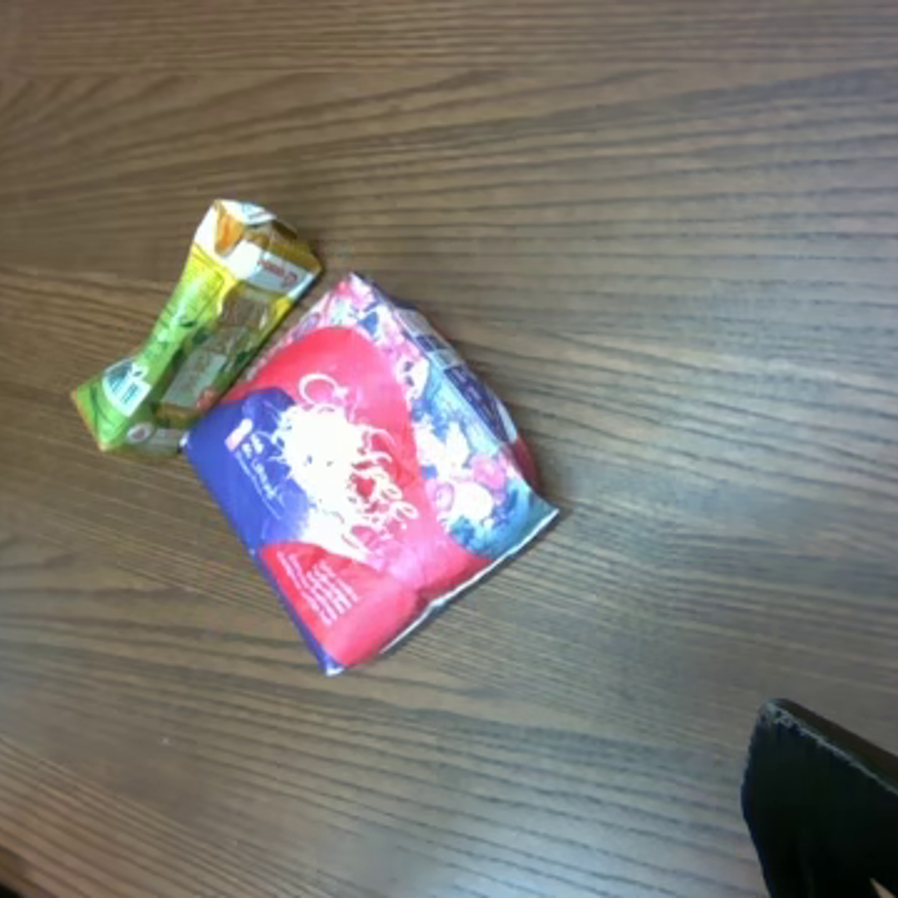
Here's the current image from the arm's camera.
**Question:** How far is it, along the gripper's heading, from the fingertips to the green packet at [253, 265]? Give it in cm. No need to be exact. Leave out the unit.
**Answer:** 30

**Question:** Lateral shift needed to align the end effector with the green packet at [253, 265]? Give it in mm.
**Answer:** 47 to the left

